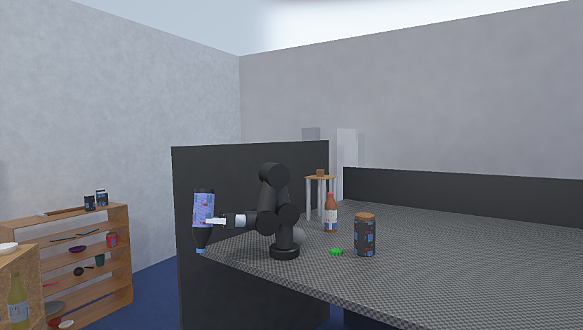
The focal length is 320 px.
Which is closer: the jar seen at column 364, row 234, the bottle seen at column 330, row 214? jar
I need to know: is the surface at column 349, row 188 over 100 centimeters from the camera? yes
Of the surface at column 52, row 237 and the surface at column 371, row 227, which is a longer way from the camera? surface at column 52, row 237
